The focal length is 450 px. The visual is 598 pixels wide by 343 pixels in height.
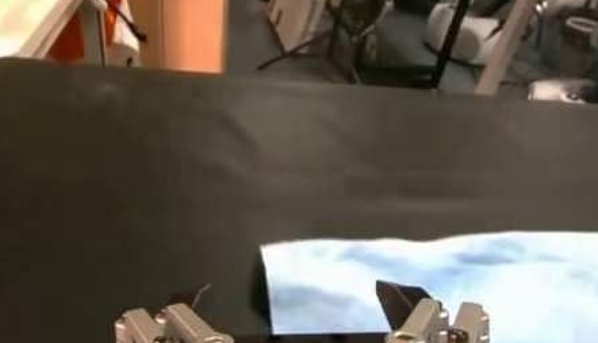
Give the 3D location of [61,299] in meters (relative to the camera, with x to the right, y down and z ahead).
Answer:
(-0.130, 0.070, 0.234)

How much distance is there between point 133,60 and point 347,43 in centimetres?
149.3

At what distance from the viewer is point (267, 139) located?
38.8 centimetres

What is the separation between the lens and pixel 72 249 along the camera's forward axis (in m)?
0.26

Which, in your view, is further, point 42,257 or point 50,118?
point 50,118

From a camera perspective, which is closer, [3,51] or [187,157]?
[187,157]

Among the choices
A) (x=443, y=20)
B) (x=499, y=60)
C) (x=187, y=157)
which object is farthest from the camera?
(x=443, y=20)

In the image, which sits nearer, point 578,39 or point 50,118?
point 50,118

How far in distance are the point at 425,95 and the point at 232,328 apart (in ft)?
1.20

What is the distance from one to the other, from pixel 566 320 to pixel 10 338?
0.32m

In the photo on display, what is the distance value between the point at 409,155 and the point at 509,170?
0.307ft

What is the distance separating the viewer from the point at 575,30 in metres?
3.11

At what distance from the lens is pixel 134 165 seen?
1.091 feet

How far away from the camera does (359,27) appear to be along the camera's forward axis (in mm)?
2232

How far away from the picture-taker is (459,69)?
285.1 centimetres

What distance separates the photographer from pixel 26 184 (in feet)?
0.98

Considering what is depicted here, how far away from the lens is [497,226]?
0.35 metres

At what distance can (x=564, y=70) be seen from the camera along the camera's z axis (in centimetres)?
316.8

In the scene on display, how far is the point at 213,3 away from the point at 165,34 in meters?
0.52

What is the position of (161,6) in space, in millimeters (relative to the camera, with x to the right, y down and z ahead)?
(-541, -648, 1737)

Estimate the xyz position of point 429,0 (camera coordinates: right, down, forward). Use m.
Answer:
(1.091, -1.433, 3.822)

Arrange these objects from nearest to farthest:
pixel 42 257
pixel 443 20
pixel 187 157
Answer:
pixel 42 257 → pixel 187 157 → pixel 443 20

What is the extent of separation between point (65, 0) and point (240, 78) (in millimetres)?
336
